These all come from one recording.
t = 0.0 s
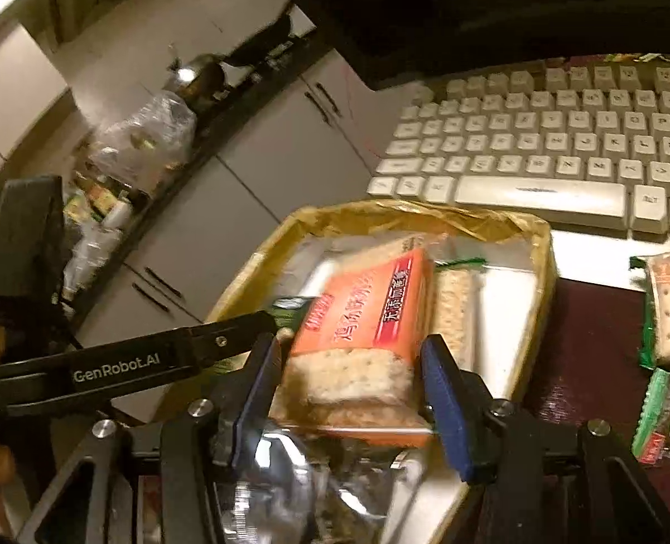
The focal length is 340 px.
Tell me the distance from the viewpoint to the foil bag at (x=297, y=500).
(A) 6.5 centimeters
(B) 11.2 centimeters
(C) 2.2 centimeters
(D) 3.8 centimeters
B
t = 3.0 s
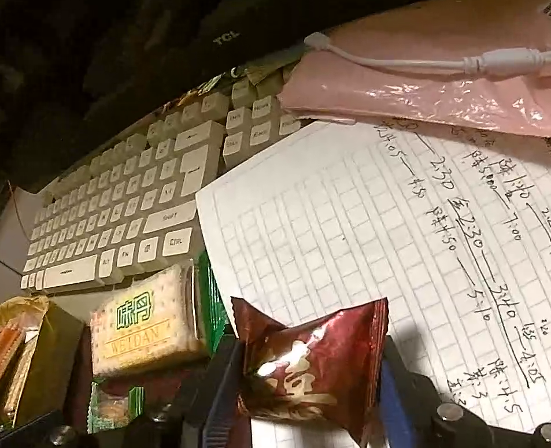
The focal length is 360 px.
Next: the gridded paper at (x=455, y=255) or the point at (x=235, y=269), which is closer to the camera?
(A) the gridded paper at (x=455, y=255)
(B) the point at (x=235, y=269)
A
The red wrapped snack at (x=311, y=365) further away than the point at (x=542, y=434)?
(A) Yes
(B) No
A
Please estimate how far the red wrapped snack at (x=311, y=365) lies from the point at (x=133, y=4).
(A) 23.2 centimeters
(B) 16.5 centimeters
A
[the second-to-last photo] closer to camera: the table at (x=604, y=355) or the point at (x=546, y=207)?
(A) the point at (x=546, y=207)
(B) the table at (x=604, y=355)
B
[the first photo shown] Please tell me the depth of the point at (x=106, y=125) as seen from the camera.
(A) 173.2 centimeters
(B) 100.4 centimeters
B
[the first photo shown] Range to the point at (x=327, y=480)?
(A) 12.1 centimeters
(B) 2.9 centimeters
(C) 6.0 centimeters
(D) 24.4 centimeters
A
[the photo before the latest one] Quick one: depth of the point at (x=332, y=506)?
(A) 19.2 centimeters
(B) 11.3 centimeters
B
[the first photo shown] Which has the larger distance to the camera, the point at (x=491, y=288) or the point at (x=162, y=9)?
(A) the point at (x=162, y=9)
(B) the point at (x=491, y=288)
A
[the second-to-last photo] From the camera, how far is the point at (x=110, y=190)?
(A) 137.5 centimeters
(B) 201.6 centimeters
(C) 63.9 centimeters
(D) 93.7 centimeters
D
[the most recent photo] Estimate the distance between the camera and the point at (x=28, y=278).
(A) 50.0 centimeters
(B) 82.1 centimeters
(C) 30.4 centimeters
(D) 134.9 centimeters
C
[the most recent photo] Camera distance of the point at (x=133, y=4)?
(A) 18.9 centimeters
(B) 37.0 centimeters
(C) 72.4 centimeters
A
